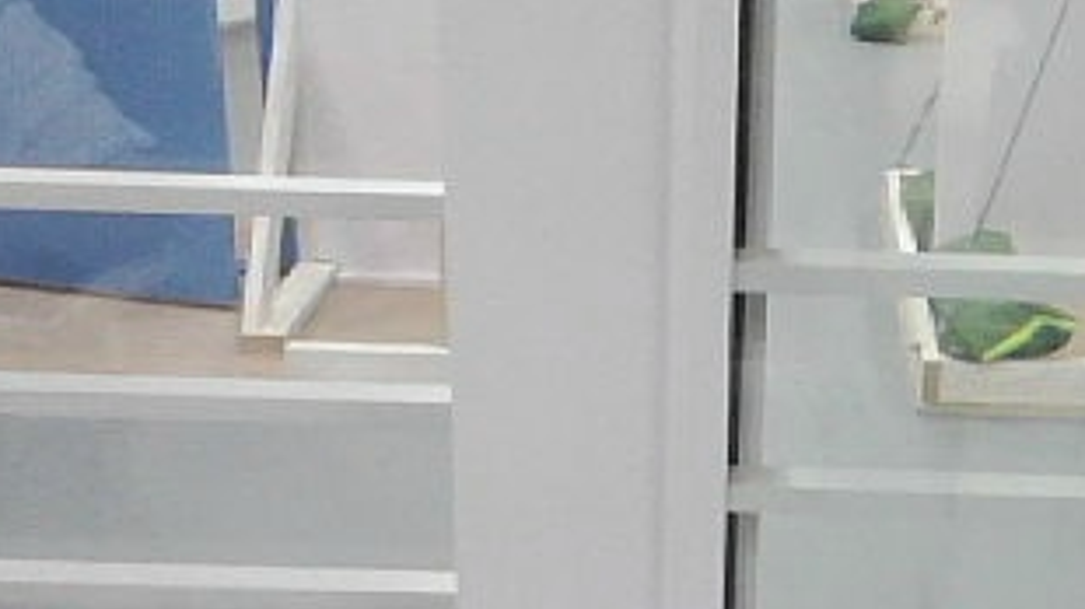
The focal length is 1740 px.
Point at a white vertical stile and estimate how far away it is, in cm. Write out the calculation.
Pixel: (575, 250)
Edge pixels: (453, 388), (726, 388)
Size in the image = 726 − 453 = 273 px
True size ≈ 7.5 cm
Distance from the camera = focal length × true size ÷ size in the image = 1740 × 7.5 ÷ 273 = 47.8 cm
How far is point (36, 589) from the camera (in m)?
0.538
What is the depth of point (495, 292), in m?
0.468
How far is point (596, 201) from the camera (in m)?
0.461
